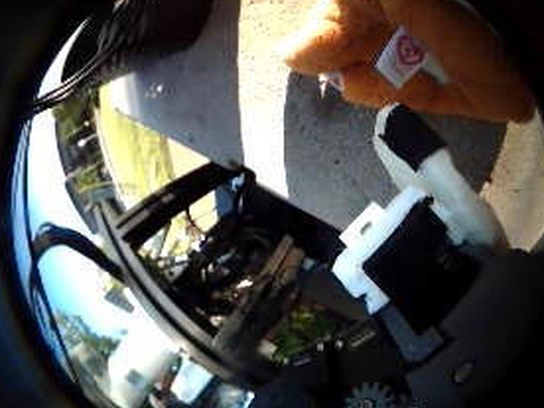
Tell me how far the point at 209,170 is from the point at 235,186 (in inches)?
6.84

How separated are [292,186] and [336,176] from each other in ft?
0.148

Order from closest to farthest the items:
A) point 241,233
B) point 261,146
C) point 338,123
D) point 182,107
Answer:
point 338,123 < point 261,146 < point 182,107 < point 241,233

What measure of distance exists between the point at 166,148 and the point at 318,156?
1734 millimetres

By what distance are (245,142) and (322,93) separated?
0.087 metres

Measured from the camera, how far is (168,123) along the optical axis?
195mm

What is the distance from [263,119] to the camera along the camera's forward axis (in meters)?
0.119

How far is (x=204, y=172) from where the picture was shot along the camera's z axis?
0.300 meters

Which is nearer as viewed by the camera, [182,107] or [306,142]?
[306,142]

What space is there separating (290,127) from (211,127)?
9.9 centimetres

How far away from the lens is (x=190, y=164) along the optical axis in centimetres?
121.4

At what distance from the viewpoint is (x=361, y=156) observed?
9.5cm

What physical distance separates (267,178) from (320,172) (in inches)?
2.33

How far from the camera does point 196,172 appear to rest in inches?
11.50

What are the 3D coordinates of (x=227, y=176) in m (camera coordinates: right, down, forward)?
(-0.107, -0.066, 0.351)

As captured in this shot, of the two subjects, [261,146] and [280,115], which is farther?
[261,146]

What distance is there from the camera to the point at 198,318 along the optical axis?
0.171 metres

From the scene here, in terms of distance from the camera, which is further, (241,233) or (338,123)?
(241,233)

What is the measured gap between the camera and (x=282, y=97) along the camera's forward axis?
0.326 ft

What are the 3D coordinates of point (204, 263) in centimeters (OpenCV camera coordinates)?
(-16.6, 14.2, 33.1)

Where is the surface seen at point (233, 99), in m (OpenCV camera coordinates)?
(-0.038, -0.098, 0.121)

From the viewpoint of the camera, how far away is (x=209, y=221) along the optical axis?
1.630 m

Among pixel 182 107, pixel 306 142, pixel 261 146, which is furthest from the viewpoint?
pixel 182 107
